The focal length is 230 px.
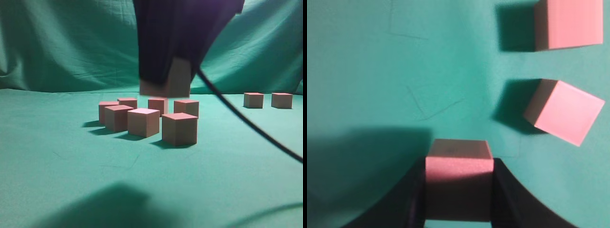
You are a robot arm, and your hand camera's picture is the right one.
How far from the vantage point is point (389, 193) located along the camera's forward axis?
0.274 feet

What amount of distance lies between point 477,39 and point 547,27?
4.7 cm

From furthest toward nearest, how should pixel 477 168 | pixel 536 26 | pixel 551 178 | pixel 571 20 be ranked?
1. pixel 551 178
2. pixel 536 26
3. pixel 571 20
4. pixel 477 168

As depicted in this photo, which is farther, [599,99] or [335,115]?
[335,115]

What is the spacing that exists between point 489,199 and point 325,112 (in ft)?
0.451

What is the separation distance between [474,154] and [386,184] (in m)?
0.104

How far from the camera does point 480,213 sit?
0.340 ft

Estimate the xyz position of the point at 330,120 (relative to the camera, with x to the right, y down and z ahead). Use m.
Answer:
(-0.096, 0.011, 0.174)

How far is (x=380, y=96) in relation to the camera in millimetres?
170

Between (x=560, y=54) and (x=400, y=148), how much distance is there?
13.3 cm

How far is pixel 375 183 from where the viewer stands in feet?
0.595

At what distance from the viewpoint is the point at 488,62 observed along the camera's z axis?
0.163 metres

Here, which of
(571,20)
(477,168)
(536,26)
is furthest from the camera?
(536,26)

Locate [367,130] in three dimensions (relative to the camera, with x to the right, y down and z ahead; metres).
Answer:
(-0.069, 0.019, 0.174)

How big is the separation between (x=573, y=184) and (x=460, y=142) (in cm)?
10.5

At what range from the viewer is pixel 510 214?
0.077 meters

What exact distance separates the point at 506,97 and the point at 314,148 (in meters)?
0.149

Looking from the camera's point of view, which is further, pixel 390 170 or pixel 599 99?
pixel 390 170

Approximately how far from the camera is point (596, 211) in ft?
0.590

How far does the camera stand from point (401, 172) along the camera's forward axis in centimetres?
17.9

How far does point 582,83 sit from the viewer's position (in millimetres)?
163

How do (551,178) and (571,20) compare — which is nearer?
(571,20)

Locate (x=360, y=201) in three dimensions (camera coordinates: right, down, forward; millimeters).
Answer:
(-78, 76, 184)
